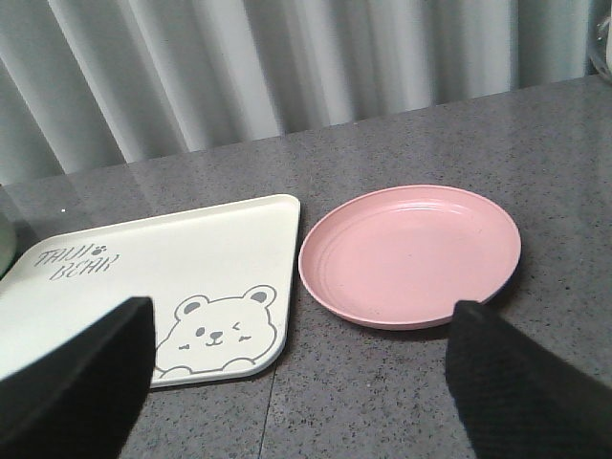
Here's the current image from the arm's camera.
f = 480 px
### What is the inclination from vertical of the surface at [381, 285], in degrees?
about 89°

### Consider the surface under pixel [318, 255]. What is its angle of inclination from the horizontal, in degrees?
about 39°

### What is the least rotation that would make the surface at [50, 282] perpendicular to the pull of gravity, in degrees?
about 1°

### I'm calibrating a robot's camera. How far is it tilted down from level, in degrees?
about 33°

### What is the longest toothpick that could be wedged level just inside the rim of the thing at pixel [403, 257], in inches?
about 7 inches

